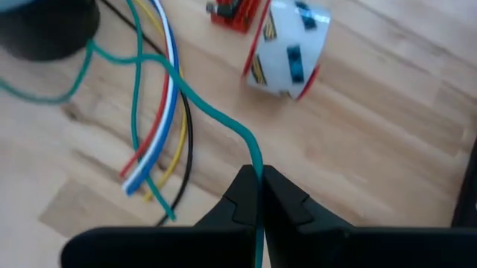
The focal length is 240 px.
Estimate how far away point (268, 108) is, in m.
0.27
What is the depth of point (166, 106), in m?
0.24
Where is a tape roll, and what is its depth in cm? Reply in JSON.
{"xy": [280, 70], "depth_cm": 19.8}
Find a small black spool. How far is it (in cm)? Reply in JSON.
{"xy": [48, 27], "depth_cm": 21.3}
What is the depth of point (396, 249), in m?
0.04
